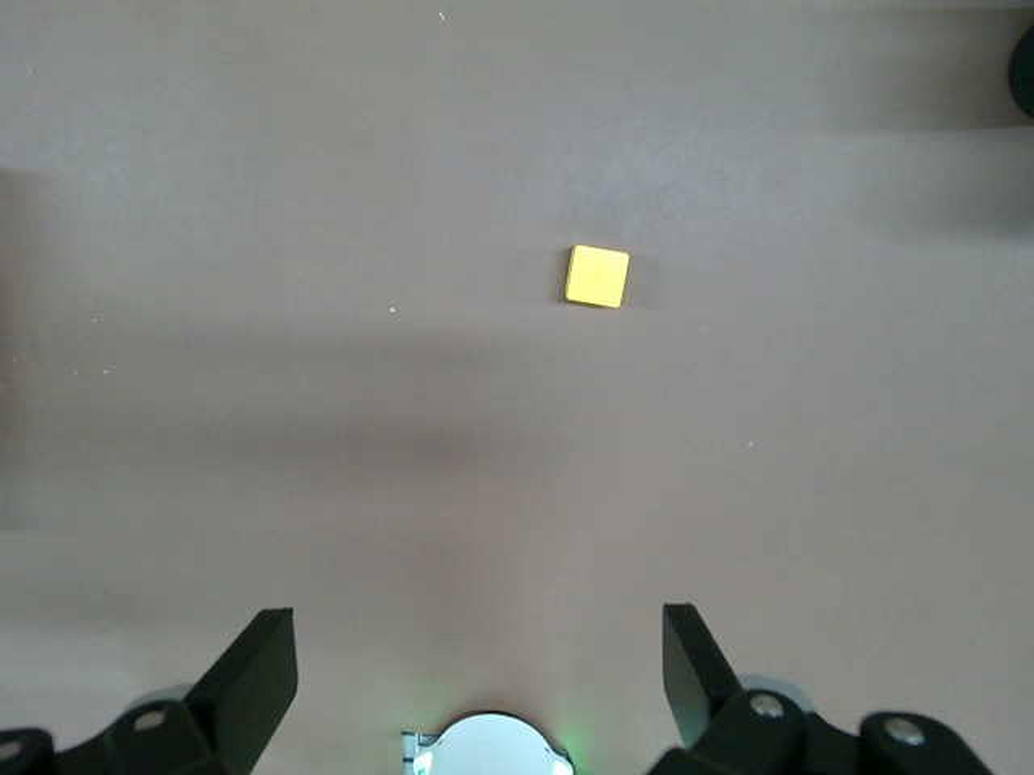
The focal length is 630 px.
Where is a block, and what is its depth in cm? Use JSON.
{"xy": [598, 278], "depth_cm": 56.6}
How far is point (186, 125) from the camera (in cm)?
59.3
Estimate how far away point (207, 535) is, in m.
0.69
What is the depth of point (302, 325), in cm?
63.1
